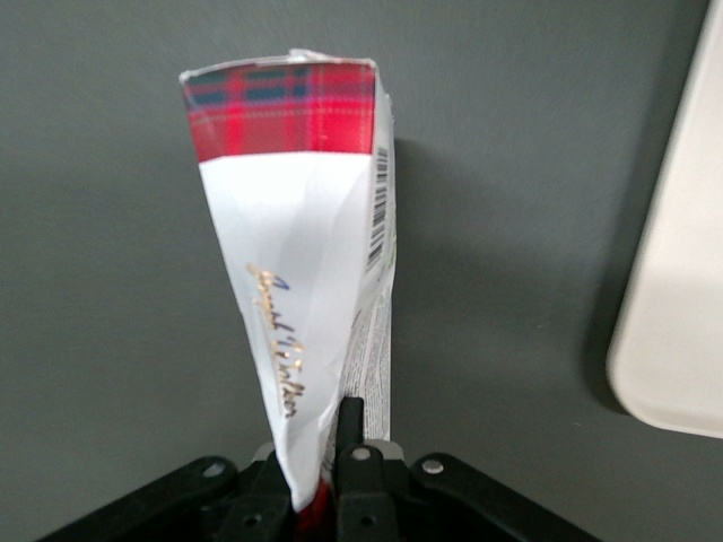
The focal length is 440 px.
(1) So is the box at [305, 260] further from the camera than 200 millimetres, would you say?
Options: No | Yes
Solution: No
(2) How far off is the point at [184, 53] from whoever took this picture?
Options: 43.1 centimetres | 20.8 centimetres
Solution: 20.8 centimetres
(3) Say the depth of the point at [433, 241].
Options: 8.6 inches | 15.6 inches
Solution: 8.6 inches
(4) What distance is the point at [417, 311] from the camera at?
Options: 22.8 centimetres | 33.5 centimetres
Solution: 22.8 centimetres
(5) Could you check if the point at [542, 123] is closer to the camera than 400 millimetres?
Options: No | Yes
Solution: Yes
